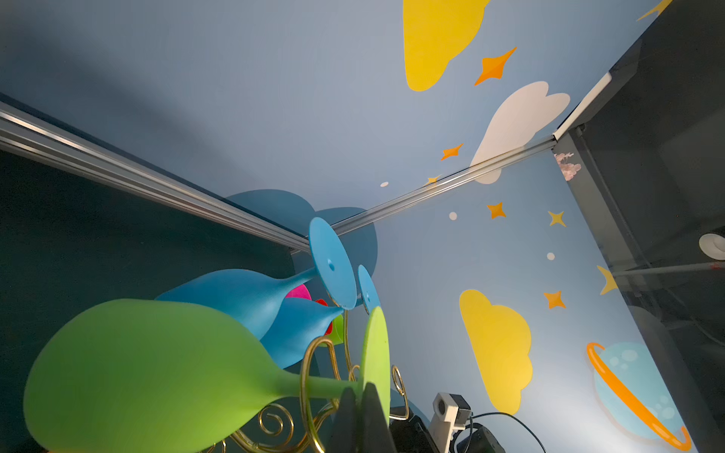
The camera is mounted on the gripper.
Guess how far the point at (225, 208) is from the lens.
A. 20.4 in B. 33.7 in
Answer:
A. 20.4 in
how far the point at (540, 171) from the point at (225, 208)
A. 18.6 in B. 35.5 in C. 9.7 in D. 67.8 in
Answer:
B. 35.5 in
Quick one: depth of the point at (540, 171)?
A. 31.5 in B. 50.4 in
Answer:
A. 31.5 in
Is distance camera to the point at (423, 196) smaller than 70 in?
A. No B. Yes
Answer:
B. Yes
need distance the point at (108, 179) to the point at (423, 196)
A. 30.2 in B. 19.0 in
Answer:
A. 30.2 in
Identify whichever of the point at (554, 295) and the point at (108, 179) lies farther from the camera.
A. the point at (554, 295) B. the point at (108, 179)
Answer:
A. the point at (554, 295)
